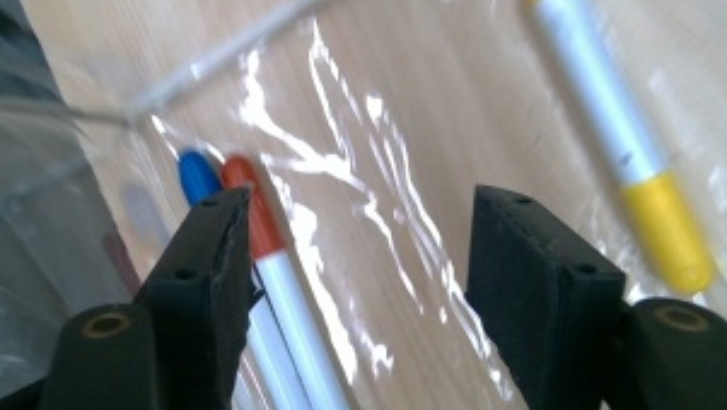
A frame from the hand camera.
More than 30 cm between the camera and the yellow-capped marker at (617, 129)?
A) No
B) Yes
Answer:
A)
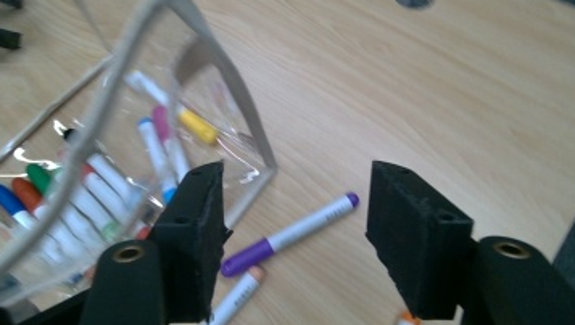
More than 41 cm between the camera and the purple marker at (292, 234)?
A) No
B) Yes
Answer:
A)
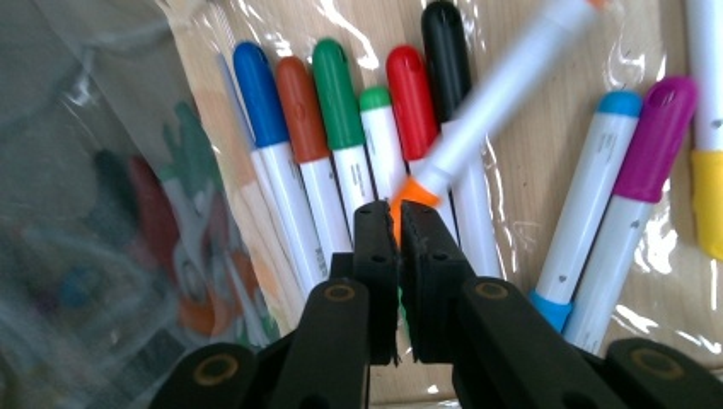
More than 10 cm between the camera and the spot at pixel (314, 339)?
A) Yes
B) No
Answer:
B)
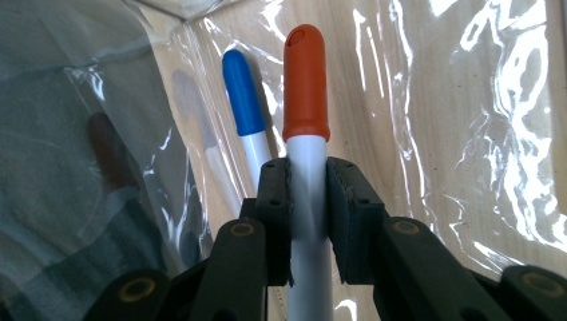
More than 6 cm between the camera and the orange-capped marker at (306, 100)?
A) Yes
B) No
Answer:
A)
